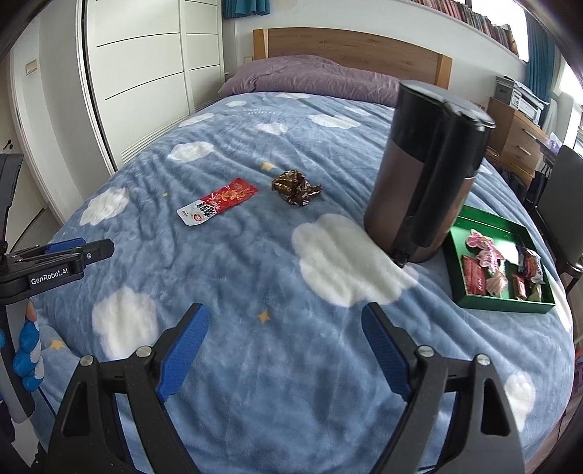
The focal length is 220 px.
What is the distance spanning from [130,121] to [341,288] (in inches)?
47.71

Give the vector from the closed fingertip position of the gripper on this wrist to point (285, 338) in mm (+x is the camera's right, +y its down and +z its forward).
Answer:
(-1, 66, 100)

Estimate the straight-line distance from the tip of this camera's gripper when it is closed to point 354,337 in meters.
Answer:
0.14

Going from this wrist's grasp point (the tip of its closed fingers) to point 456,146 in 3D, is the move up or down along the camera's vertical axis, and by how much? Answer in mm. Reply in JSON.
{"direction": "up", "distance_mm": 112}

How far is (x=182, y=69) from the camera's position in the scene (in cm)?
97.8

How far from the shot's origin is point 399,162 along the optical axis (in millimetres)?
229

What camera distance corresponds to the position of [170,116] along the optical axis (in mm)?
1074

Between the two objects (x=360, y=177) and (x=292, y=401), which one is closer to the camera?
(x=292, y=401)

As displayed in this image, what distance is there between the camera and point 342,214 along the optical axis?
0.35 meters

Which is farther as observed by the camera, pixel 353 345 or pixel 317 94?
pixel 317 94

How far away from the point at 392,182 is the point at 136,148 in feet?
3.98

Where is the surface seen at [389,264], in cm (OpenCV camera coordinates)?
(13.8, 2.7, 27.3)

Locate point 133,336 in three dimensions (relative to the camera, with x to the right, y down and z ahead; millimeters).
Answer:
(-196, 121, 225)

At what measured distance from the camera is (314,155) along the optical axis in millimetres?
479

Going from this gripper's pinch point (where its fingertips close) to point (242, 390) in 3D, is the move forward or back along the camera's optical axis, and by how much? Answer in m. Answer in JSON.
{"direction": "forward", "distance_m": 0.062}

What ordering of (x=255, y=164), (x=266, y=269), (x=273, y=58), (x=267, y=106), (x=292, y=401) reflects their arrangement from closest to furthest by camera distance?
(x=292, y=401), (x=266, y=269), (x=255, y=164), (x=267, y=106), (x=273, y=58)

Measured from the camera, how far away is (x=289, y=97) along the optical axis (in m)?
0.91

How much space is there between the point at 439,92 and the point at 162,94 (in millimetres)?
1364

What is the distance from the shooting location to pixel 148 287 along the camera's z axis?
0.27m

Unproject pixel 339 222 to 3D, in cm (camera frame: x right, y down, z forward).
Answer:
(8.3, -3.2, 33.2)

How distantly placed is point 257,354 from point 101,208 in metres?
0.50

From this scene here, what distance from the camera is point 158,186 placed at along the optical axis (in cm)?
42.9

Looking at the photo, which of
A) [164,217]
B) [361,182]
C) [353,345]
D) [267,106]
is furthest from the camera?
[267,106]

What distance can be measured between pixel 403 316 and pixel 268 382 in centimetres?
17.3

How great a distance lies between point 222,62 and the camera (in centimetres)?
135.1

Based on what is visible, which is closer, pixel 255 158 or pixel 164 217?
pixel 164 217

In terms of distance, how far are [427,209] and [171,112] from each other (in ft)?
4.72
